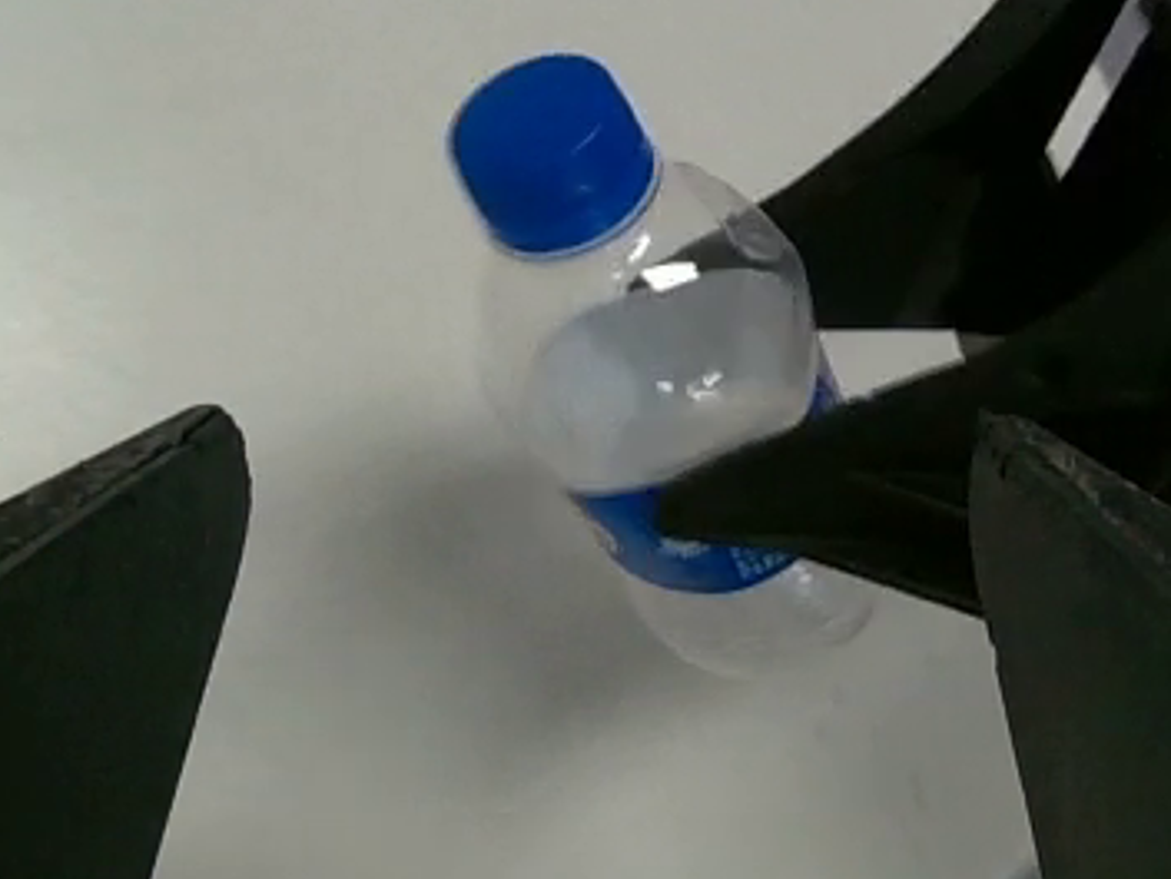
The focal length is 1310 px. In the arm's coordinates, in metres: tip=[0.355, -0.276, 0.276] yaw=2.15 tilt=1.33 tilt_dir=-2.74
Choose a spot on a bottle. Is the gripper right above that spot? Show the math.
Bottle: pixel (648, 349)
Where the gripper would land: (76, 649)
Error right in the image ≈ 0.037 m
Error up in the image ≈ 0.031 m
Image right, in the arm's axes = (cos(yaw), sin(yaw)) = (cos(2.15), sin(2.15)) = (-0.547, 0.837)
Image up, in the arm's axes = (-sin(yaw), cos(yaw)) = (-0.837, -0.547)
Move = error right × image right + error up × image up = 0.037 × (-0.547, 0.837) + 0.031 × (-0.837, -0.547) = (-0.046, 0.014) m
Goal = tip + move = (0.355, -0.276) + (-0.046, 0.014) = (0.309, -0.262) m
Length of the move = √((-0.046)² + 0.014²) = 0.048 m
Lined up (within 0.02 m)? 0.048 ≥ 0.02, so no
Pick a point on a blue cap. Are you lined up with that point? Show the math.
Blue cap: pixel (552, 150)
Where the gripper would land: (76, 649)
Error right in the image ≈ 0.011 m
Error up in the image ≈ 0.055 m
Image right, in the arm's axes = (cos(yaw), sin(yaw)) = (cos(2.15), sin(2.15)) = (-0.547, 0.837)
Image up, in the arm's axes = (-sin(yaw), cos(yaw)) = (-0.837, -0.547)
Move = error right × image right + error up × image up = 0.011 × (-0.547, 0.837) + 0.055 × (-0.837, -0.547) = (-0.052, -0.021) m
Goal = tip + move = (0.355, -0.276) + (-0.052, -0.021) = (0.303, -0.297) m
Length of the move = √((-0.052)² + (-0.021)²) = 0.056 m
Lined up (within 0.02 m)? 0.056 ≥ 0.02, so no
